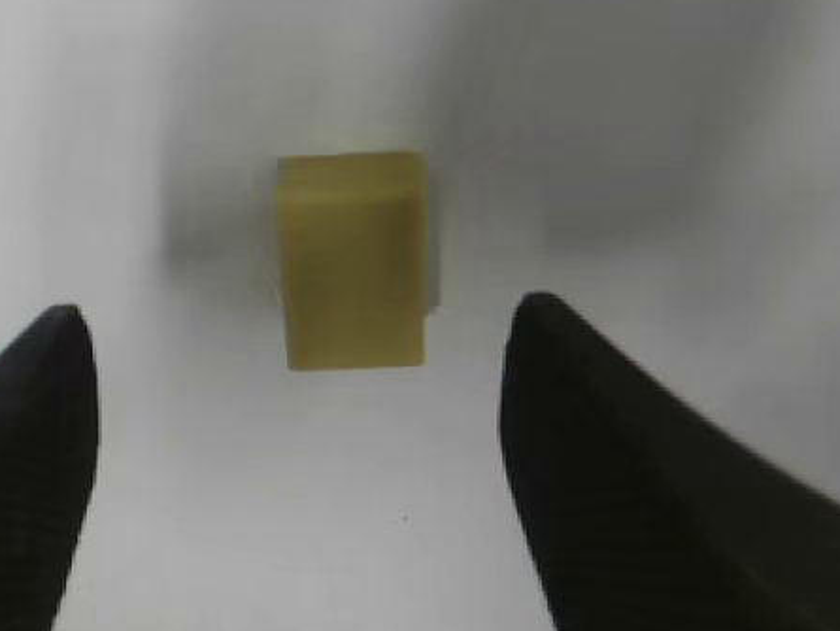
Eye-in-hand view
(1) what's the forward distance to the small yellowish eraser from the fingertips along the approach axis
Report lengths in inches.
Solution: roughly 0.5 in
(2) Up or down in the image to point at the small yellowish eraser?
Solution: up
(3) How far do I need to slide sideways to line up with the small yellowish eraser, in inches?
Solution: right: 0.3 in
